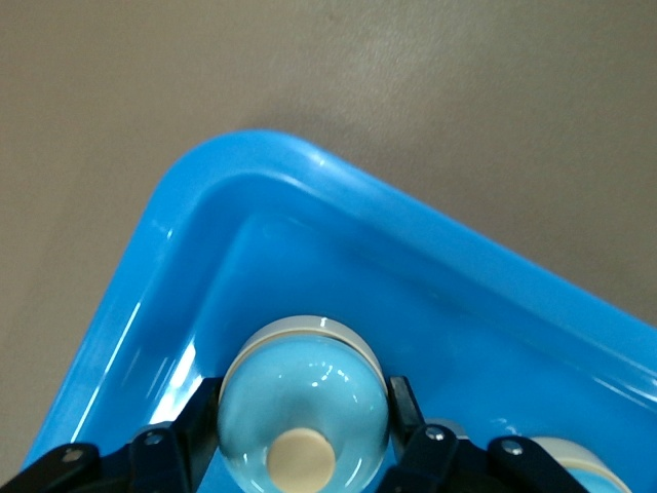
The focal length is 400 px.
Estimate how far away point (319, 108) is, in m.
0.150
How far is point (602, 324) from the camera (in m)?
0.124
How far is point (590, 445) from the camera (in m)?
0.159
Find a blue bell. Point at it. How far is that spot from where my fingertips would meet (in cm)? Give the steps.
Where the fingertips would meet: pixel (304, 392), depth: about 16.4 cm
Blue bell: pixel (304, 396), depth: about 12.0 cm
Forward = object depth - fingertip depth = 12.0 - 16.4 = -4.4 cm
Right of the fingertips: about 0.3 cm
Down from the fingertips: about -1.5 cm
Distance = sqrt(forward^2 + right^2 + down^2) = sqrt((-4.4)^2 + 0.3^2 + (-1.5)^2) = 4.7 cm
